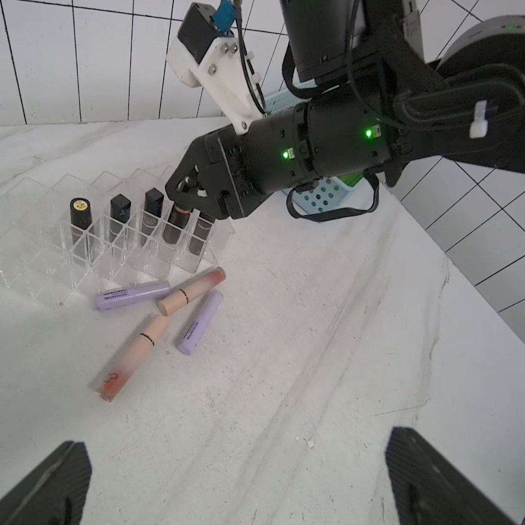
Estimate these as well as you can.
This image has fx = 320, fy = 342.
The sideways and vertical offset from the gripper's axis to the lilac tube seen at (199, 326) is 0.9in left and 4.6in down.
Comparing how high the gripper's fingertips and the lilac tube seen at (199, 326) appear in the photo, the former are lower.
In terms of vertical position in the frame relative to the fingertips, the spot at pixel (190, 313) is further up.
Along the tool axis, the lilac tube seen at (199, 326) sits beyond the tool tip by 8.7in.
